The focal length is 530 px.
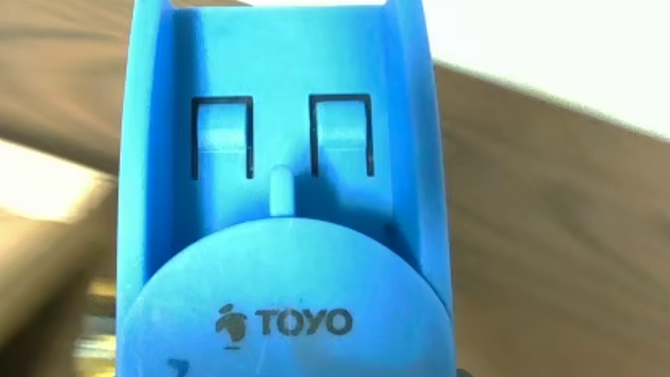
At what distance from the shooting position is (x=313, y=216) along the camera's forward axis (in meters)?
0.090

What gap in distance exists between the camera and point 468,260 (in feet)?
1.125

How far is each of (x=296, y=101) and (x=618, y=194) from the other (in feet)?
1.134

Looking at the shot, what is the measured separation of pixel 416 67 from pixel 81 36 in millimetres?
358

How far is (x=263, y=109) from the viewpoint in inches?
3.73

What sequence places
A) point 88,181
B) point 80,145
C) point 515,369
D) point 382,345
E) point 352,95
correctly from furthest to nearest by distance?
point 80,145 → point 515,369 → point 88,181 → point 352,95 → point 382,345

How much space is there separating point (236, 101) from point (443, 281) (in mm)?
47

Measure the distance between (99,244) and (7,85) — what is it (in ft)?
0.457

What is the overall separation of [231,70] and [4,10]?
377mm

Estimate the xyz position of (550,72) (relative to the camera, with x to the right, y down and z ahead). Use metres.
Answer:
(0.151, -0.081, 0.388)

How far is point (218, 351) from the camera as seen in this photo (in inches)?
2.87

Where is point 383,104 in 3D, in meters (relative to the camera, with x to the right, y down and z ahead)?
(0.009, -0.015, 0.097)

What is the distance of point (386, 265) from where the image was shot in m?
0.078

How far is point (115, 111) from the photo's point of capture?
35.5 centimetres

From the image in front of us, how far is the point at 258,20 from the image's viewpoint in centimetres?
9.9

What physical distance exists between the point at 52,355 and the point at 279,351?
27.6 cm

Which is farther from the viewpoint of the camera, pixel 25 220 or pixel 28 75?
pixel 28 75

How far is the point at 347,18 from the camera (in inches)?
3.97

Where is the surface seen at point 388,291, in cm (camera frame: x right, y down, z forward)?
(0.8, 1.5, 7.7)

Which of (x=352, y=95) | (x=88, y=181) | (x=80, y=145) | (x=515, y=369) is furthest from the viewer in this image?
(x=80, y=145)

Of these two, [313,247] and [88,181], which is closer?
[313,247]

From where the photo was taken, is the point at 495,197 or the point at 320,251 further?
the point at 495,197

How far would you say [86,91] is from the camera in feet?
1.177
